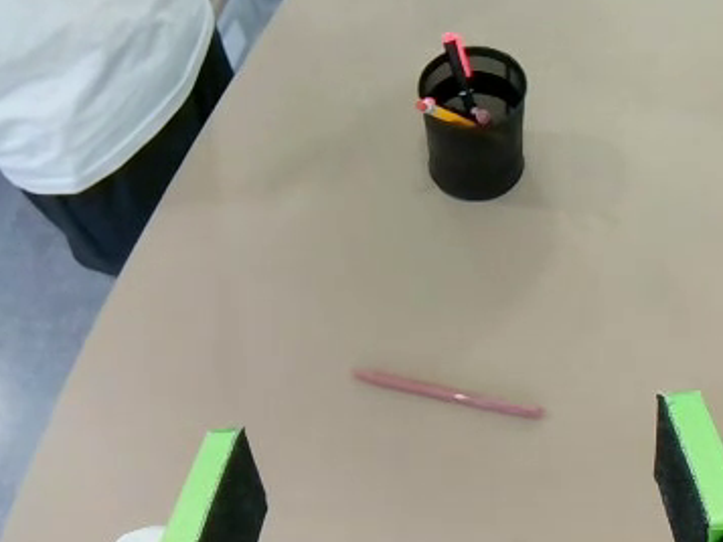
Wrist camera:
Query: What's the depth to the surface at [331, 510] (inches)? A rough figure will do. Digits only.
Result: 20
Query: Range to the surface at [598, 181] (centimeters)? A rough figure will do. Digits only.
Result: 59
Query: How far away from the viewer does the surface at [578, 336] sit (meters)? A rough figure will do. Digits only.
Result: 0.54
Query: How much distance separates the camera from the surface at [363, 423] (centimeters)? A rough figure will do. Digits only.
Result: 53
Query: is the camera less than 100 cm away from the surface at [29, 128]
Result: Yes
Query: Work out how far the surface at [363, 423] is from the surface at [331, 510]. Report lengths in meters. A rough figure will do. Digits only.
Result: 0.07
